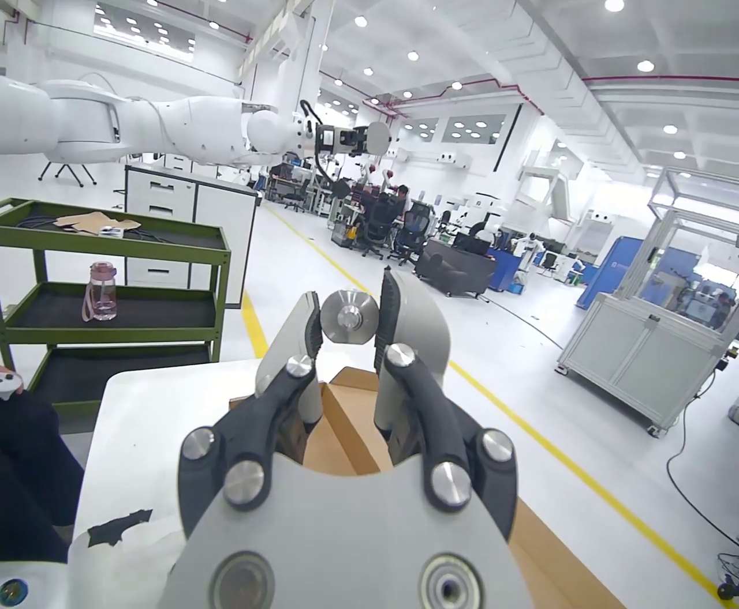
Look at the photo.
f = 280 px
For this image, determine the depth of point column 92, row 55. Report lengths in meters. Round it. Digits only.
5.0
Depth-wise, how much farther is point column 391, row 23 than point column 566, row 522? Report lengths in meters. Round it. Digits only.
3.1
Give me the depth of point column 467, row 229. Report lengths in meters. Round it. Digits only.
4.0
